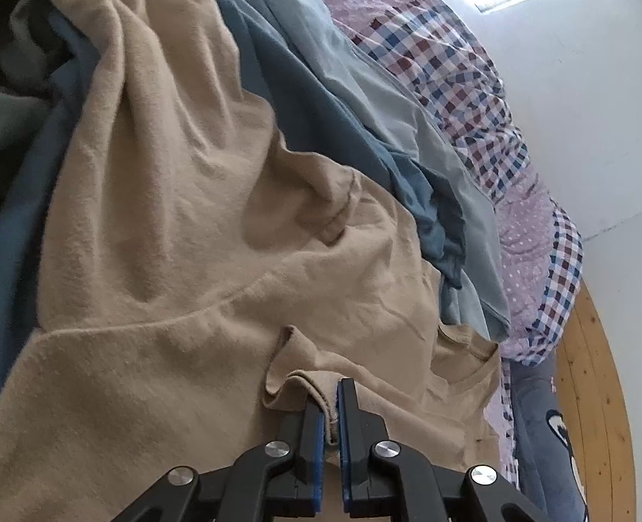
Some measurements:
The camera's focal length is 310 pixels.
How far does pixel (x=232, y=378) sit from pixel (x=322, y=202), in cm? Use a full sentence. The actual distance between pixel (x=322, y=202) and pixel (x=232, y=378) is close to 11.1 centimetres.
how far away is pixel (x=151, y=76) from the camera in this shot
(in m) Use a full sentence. Looking through the camera, pixel (x=151, y=76) is about 0.095 metres away.
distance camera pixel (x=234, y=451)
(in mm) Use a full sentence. The depth of pixel (x=234, y=451) is 105 millimetres.
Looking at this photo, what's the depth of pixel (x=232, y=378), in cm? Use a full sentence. The camera sees pixel (x=232, y=378) at a depth of 12.0 centimetres.
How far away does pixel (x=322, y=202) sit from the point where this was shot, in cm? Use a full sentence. Pixel (x=322, y=202) has a depth from the camera of 18.3 centimetres.
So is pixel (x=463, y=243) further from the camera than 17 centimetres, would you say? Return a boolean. True
